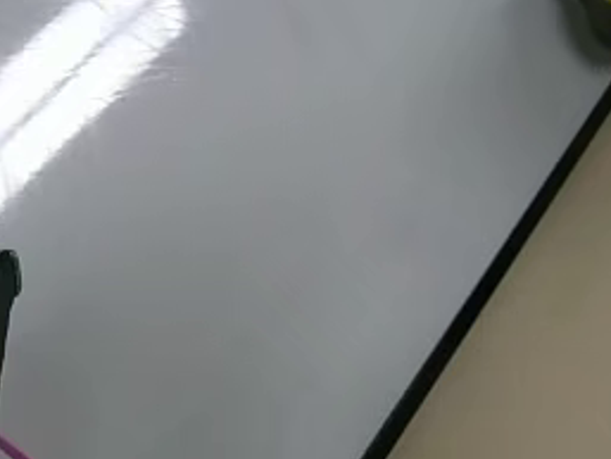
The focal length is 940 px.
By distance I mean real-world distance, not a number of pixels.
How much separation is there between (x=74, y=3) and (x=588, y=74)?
145mm

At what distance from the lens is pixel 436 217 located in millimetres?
226

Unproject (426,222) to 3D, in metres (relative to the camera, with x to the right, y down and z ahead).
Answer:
(0.028, -0.002, 0.225)

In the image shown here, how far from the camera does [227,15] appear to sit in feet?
0.708

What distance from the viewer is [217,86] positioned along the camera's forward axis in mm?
209

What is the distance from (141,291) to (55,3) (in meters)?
0.065

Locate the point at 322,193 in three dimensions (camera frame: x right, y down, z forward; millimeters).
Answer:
(3, -8, 213)

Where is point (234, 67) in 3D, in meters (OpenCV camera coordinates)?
(-0.016, -0.037, 0.212)

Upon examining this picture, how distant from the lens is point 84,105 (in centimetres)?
19.2

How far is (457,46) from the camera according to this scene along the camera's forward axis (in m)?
0.247

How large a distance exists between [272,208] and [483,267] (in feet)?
0.186

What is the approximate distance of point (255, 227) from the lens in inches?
7.98

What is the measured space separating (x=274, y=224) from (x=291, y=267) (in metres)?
0.010

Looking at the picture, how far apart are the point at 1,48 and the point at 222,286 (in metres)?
0.066

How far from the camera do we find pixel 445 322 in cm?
21.8

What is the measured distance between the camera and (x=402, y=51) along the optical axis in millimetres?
238

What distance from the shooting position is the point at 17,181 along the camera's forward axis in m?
0.181

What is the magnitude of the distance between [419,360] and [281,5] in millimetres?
89
